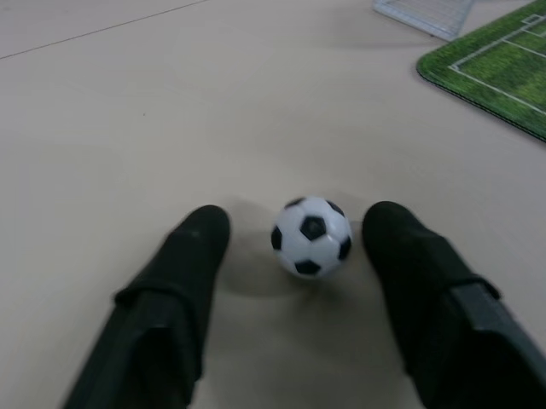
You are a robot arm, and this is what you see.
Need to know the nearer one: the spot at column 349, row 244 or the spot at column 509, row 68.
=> The spot at column 349, row 244
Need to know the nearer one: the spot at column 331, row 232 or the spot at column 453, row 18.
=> The spot at column 331, row 232
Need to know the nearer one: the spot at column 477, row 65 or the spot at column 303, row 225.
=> The spot at column 303, row 225
